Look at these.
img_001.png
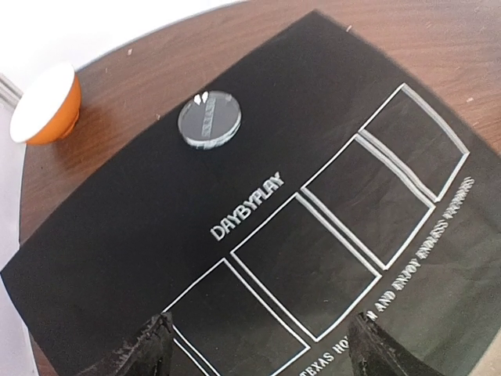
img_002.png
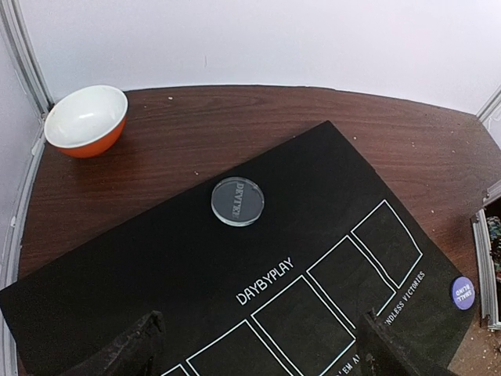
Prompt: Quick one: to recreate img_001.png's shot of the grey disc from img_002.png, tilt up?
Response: no

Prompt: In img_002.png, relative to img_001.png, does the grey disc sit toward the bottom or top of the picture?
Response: bottom

